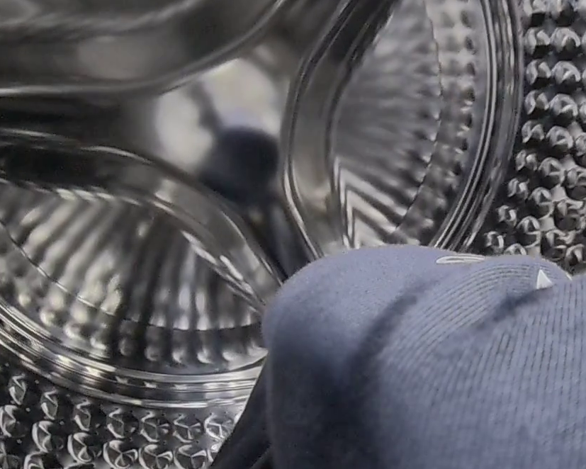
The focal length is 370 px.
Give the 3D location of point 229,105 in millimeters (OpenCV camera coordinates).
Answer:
(-44, -85, 241)

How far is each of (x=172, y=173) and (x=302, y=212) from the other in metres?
0.100

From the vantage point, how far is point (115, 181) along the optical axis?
250 mm

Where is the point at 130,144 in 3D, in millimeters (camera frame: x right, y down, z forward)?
(-111, -58, 241)

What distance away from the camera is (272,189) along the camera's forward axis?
0.901 feet

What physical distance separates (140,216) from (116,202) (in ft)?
0.065

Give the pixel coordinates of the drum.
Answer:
(125, 1)

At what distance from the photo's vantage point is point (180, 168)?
256 millimetres

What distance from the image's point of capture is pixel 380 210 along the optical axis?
30.6 centimetres

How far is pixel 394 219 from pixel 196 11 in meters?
0.224

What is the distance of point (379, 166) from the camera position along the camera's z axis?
0.289 metres

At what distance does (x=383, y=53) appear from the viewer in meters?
0.248

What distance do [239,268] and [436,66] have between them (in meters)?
0.229

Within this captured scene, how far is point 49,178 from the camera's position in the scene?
241 millimetres

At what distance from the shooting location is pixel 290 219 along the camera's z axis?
0.950 ft
